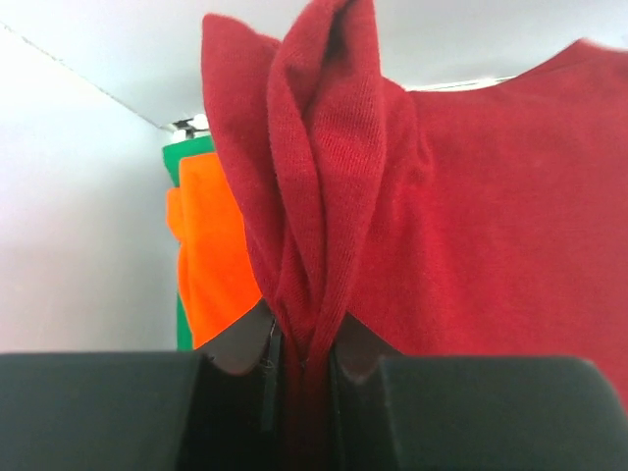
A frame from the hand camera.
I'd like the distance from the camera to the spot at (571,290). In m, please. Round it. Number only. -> 0.16
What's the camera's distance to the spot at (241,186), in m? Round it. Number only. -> 0.09
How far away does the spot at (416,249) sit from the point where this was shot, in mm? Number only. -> 158
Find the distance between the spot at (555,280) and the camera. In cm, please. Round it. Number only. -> 16
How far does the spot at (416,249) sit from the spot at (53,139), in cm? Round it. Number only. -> 20
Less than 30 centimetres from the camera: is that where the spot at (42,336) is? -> Yes
